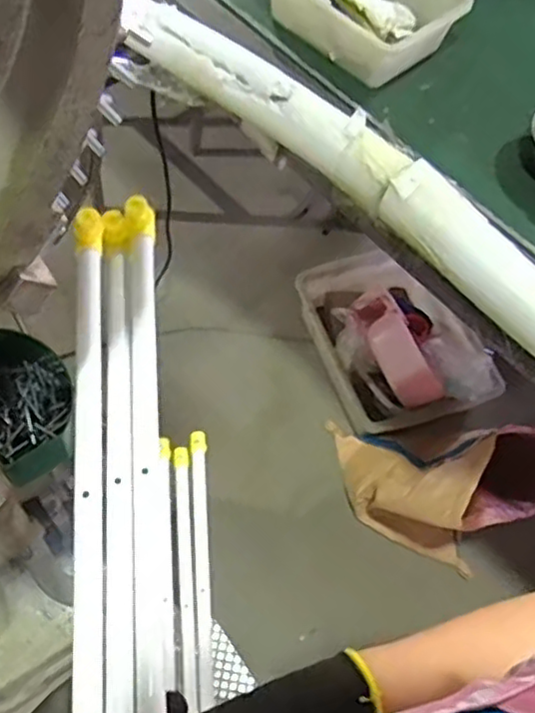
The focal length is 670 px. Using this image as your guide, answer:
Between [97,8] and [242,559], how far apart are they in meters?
1.32

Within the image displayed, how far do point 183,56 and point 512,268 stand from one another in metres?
0.52

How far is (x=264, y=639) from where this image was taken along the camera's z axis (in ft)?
4.44

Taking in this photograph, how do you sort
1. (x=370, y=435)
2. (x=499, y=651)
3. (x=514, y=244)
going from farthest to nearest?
(x=370, y=435) → (x=514, y=244) → (x=499, y=651)

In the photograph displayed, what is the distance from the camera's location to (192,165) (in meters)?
2.07

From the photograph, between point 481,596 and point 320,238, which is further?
point 320,238

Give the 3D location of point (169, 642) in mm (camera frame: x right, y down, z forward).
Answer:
(-115, 337, 757)

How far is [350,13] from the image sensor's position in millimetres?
933

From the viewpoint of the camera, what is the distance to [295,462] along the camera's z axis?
1596 mm

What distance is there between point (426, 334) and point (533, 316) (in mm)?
964

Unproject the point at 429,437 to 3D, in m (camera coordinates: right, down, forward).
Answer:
(0.374, 0.193, 1.586)

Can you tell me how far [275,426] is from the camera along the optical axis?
5.368 ft

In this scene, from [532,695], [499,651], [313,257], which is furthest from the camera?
[313,257]

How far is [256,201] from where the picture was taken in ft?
6.88

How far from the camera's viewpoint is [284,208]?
2072mm

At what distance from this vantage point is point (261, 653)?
4.398 feet

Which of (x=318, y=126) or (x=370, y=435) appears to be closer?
(x=318, y=126)

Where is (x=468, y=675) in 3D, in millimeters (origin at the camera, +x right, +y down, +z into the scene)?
(109, 173, 359)

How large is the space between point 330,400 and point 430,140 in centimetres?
87.3

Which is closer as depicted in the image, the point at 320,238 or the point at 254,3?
the point at 254,3

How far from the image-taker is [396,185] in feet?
2.72

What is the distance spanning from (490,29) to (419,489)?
0.80 meters

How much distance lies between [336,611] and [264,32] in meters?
1.09
